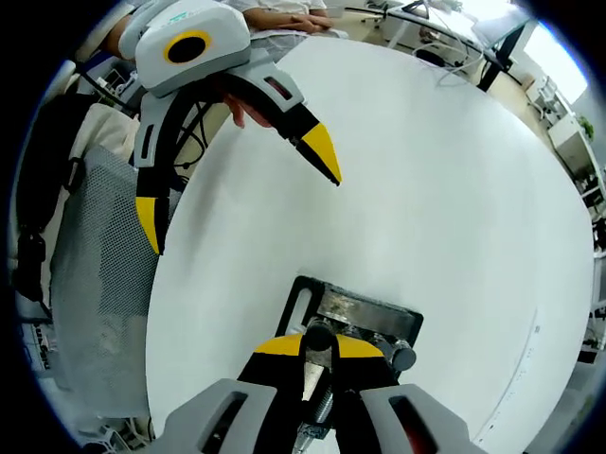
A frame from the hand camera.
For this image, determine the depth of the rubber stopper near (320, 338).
0.117 meters.
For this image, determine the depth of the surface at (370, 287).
0.188 meters.
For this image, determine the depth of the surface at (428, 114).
0.228 meters.
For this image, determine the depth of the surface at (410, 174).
0.209 meters.
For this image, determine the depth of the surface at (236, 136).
0.234 meters.
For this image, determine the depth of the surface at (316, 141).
0.132 meters.
